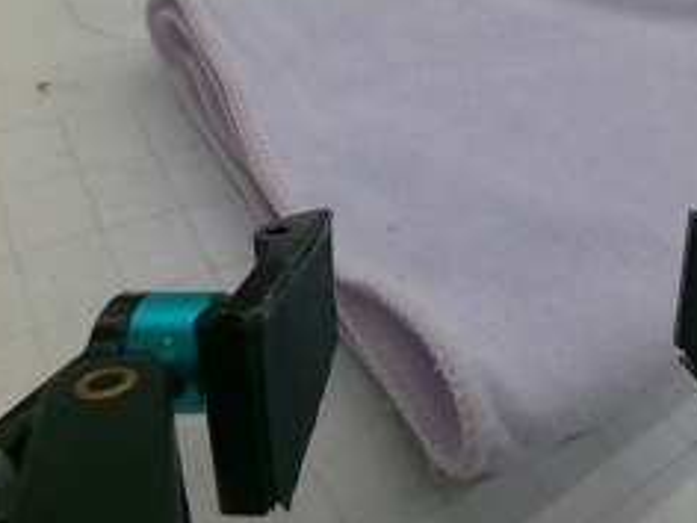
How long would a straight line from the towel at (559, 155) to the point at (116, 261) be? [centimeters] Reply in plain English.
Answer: The real-world distance between the towel at (559, 155) and the point at (116, 261) is approximately 13 cm.
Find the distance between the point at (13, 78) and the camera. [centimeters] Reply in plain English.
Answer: From the viewpoint of this photo, the point at (13, 78) is 21 cm away.
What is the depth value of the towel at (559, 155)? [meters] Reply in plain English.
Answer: In this image, the depth of the towel at (559, 155) is roughly 0.19 m.
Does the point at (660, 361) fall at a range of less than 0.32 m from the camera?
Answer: Yes
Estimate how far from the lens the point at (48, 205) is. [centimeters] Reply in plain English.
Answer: The distance from the camera to the point at (48, 205) is 18 cm.
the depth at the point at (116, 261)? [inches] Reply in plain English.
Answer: The estimated depth of the point at (116, 261) from the camera is 7 in.
